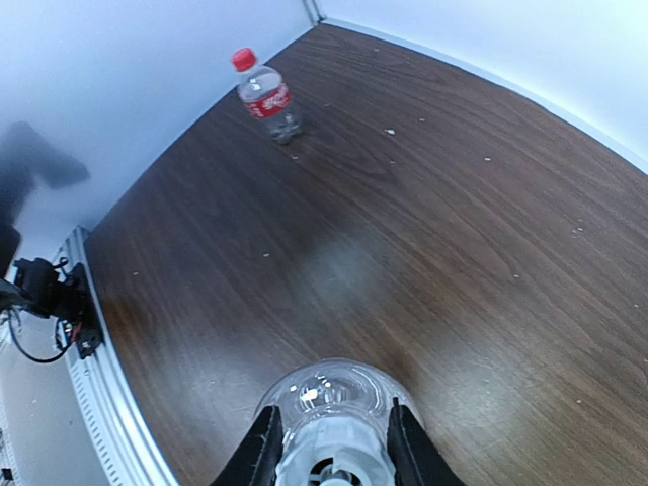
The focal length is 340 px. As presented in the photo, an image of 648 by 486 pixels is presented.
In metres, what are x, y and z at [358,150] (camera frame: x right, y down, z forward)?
(0.041, -0.124, 0.458)

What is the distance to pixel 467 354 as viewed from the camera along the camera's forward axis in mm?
308

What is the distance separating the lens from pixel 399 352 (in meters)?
0.331

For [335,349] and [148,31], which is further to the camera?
[148,31]

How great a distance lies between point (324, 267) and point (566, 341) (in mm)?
280

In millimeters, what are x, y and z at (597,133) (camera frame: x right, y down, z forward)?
(368, -147, 354)

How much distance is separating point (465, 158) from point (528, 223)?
116 millimetres

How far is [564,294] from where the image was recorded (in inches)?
11.72

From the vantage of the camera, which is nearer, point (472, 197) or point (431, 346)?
point (431, 346)

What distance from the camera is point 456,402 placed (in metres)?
0.291

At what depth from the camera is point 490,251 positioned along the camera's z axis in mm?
344

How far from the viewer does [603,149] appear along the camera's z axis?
0.343 metres

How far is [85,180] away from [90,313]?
275 millimetres

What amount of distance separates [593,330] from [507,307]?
102mm

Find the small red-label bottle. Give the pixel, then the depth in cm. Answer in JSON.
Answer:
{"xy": [270, 101], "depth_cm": 42.9}

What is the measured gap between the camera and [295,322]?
14.97 inches

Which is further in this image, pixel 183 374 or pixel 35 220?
pixel 35 220

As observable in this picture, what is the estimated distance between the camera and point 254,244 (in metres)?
0.444
